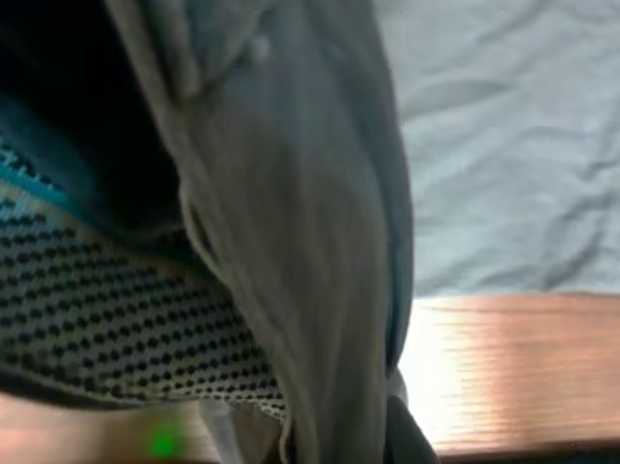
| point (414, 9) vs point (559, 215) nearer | point (414, 9) |
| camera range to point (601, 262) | 13.4 in |
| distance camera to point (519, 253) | 13.2 in |
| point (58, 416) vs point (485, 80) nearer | point (485, 80) |
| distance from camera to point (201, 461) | 14.8 in |
